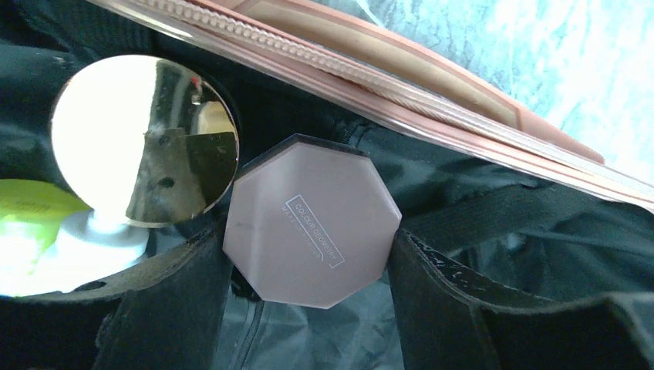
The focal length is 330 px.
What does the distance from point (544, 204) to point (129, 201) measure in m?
0.166

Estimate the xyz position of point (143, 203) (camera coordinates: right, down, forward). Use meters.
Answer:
(-0.063, 0.005, 0.113)

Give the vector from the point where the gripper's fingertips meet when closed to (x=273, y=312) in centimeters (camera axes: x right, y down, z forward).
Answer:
(-2.9, 6.5, 6.9)

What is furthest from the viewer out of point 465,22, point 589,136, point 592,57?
point 589,136

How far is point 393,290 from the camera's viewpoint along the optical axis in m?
0.137

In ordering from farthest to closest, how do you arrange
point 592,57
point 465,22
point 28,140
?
1. point 592,57
2. point 465,22
3. point 28,140

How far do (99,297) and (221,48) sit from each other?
0.059 m

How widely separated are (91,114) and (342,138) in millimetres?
100

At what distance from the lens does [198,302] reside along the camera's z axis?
0.105 m

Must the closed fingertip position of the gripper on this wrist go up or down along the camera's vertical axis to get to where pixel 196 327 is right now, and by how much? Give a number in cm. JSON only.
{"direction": "down", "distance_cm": 2.7}

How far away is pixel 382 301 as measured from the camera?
0.727ft

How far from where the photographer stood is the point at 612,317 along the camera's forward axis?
3.8 cm

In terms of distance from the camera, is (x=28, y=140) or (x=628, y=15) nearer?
(x=28, y=140)

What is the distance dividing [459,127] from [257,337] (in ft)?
0.632

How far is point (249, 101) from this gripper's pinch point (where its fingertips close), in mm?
64

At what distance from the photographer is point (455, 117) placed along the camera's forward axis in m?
0.092

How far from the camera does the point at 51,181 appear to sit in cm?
16.3

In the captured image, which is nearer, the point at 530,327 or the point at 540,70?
the point at 530,327

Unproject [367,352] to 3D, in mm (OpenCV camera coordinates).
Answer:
(29, 118, 235)

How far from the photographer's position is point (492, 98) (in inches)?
5.15

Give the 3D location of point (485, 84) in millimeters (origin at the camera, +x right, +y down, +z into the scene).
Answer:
(63, -41, 130)

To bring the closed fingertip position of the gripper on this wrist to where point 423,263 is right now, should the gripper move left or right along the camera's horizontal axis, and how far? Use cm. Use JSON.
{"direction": "right", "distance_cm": 3.5}

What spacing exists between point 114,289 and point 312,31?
0.313 feet

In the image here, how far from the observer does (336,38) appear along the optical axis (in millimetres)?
115

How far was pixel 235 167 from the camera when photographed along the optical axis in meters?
0.116

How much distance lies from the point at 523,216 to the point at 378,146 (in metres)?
0.074

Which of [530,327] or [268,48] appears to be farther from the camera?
[268,48]
